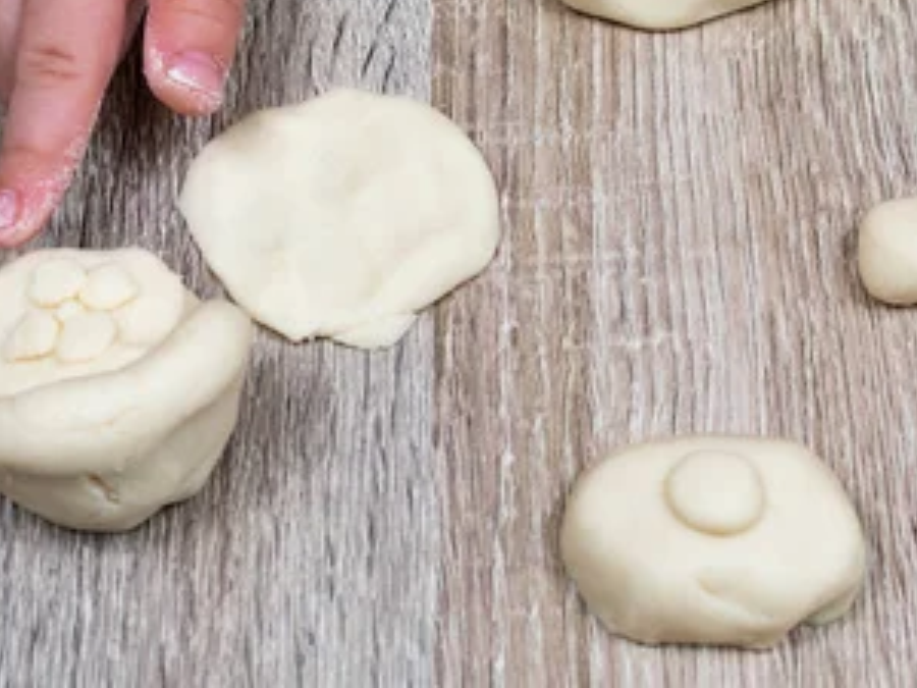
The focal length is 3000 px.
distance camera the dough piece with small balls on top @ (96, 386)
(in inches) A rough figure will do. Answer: Roughly 22 in from the viewpoint.
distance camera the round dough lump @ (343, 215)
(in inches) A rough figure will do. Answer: Roughly 24 in from the viewpoint.
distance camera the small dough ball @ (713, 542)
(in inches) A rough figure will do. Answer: Roughly 22 in from the viewpoint.
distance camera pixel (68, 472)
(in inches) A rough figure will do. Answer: Roughly 22 in from the viewpoint.
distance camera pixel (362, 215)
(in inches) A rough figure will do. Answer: Roughly 24 in from the viewpoint.
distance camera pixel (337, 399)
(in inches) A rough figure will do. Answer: Roughly 24 in from the viewpoint.
